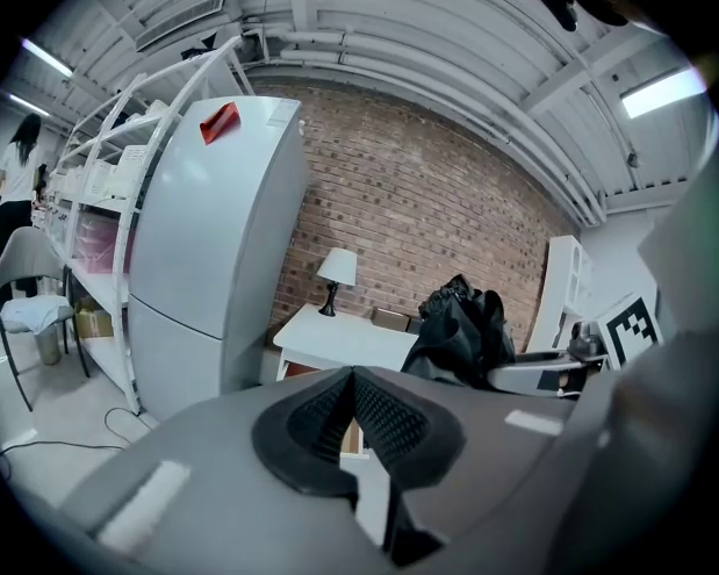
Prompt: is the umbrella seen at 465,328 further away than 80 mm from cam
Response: yep

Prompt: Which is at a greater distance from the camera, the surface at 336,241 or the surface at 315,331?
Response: the surface at 336,241

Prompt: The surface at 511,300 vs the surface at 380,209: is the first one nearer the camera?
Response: nope

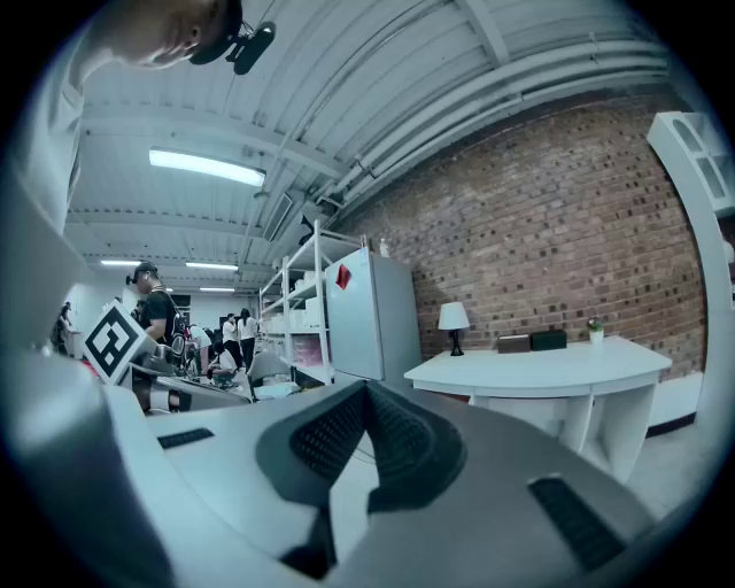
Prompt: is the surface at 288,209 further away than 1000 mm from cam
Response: yep

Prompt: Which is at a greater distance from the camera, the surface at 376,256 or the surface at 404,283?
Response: the surface at 404,283

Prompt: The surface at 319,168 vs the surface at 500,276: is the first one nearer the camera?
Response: nope

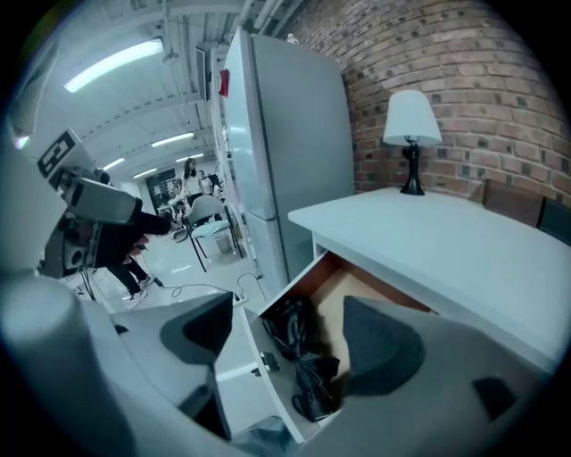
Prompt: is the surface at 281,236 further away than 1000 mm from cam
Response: nope

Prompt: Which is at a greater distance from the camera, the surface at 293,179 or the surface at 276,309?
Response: the surface at 293,179

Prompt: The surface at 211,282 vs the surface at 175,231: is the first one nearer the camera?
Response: yep

